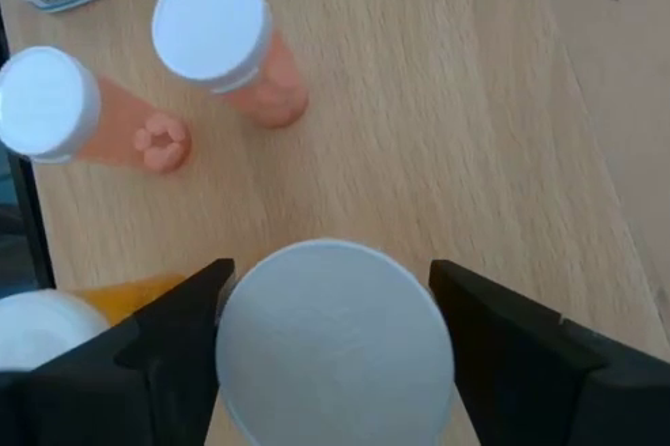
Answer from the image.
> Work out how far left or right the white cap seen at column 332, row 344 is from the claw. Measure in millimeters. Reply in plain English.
The sideways correction needed to align the end effector with the white cap seen at column 332, row 344 is 4 millimetres to the left.
